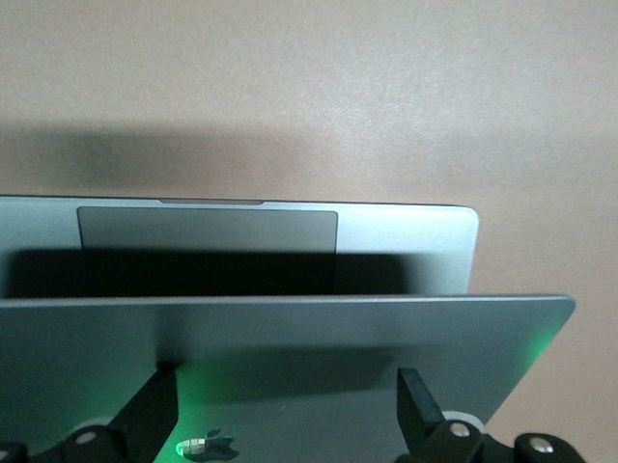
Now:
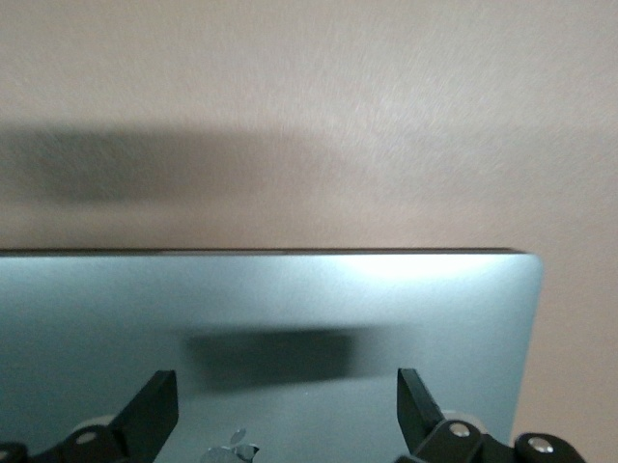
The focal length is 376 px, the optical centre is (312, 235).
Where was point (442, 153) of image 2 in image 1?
[394, 123]
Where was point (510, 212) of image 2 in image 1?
[452, 174]
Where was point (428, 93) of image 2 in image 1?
[381, 72]
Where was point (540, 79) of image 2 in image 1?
[475, 62]
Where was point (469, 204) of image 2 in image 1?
[417, 166]
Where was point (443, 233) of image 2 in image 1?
[396, 191]
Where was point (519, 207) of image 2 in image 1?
[460, 170]
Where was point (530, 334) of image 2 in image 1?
[471, 279]
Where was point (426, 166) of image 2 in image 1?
[380, 133]
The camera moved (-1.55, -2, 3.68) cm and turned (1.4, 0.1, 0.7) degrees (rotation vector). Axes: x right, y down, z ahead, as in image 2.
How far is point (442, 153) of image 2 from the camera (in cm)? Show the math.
Same point in image 1: (394, 123)
Lens distortion: small
Corrected for the turn = (394, 123) rotated by (-1.4, -0.1, -0.7) degrees = (391, 132)
Parallax in x = 391 − 442 = -51 px
Pixels from centre = 391 − 312 = 79 px
Depth = (focal length × move right − pixels from centre × move ahead) ÷ parallax = (376 × (-1.55) − 79 × 3.68) ÷ (-51) = (-582.8 − 290.72) ÷ (-51) = -873.52 ÷ (-51) = 17.1 cm
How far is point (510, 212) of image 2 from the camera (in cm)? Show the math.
Same point in image 1: (452, 174)
Lens distortion: small
Corrected for the turn = (452, 174) rotated by (-1.4, -0.1, -0.7) degrees = (450, 182)
Parallax in x = 450 − 510 = -60 px
Pixels from centre = 450 − 312 = 138 px
Depth = (focal length × move right − pixels from centre × move ahead) ÷ parallax = (376 × (-1.55) − 138 × 3.68) ÷ (-60) = (-582.8 − 507.84) ÷ (-60) = -1090.64 ÷ (-60) = 18.2 cm
